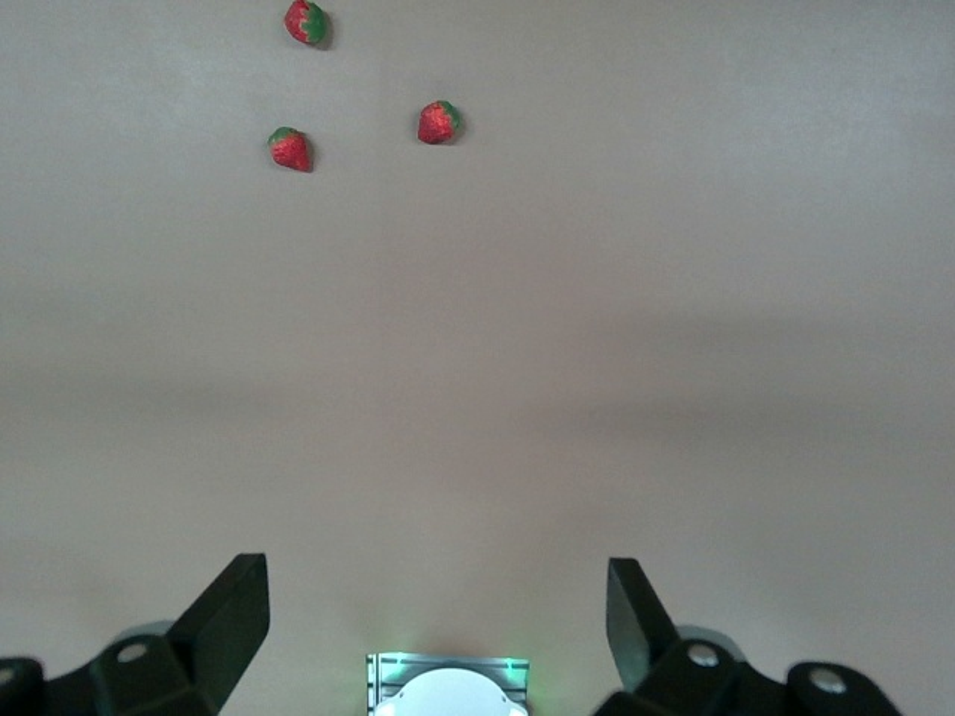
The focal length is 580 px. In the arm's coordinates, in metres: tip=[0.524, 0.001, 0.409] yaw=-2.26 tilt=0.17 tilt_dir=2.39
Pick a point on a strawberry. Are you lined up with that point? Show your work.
Strawberry: pixel (287, 142)
Spot straight below the gripper: (470, 301)
Gap right in the image ≈ -0.154 m
Gap up in the image ≈ 0.146 m
Image right, in the arm's axes = (cos(yaw), sin(yaw)) = (cos(-2.26), sin(-2.26)) = (-0.636, -0.772)
Image up, in the arm's axes = (-sin(yaw), cos(yaw)) = (0.772, -0.636)
Move = gap right * image right + gap up * image up = -0.154 * (-0.636, -0.772) + 0.146 * (0.772, -0.636) = (0.211, 0.026) m
Target = tip + move = (0.524, 0.001) + (0.211, 0.026) = (0.735, 0.027) m
Length of the move = sqrt(0.211^2 + 0.026^2) = 0.213 m
Lined up (within 0.02 m)? 0.213 >= 0.02, so no
